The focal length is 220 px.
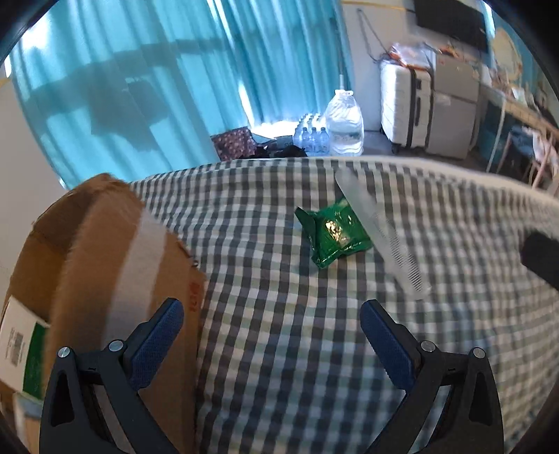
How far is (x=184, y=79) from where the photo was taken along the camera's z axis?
0.803 metres

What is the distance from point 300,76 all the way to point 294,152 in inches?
29.05

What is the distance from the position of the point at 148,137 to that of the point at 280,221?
2.549 ft

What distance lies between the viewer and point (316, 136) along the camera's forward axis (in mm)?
1225

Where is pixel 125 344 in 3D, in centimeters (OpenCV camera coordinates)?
(-5.7, 4.2, 6.2)

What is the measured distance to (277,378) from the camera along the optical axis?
150 mm

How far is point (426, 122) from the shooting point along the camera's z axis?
38.65 inches

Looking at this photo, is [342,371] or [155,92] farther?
[155,92]

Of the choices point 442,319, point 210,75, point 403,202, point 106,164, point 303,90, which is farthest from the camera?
point 303,90

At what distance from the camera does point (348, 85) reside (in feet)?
4.169

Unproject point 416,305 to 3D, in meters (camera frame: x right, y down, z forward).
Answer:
(0.129, 0.059, 0.154)

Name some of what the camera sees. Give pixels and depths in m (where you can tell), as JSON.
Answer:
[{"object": "clear plastic comb", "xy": [381, 238]}, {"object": "checked cloth", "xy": [280, 349], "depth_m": 0.164}, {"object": "taped cardboard box", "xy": [105, 262]}, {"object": "green foil packet", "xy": [330, 232]}]

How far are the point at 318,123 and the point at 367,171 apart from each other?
49.56 inches

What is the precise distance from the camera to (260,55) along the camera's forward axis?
123.7 cm

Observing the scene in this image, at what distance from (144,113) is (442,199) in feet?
3.163

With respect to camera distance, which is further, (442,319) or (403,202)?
(403,202)

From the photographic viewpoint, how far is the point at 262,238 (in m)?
0.225

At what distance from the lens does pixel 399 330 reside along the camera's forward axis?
2.88 inches
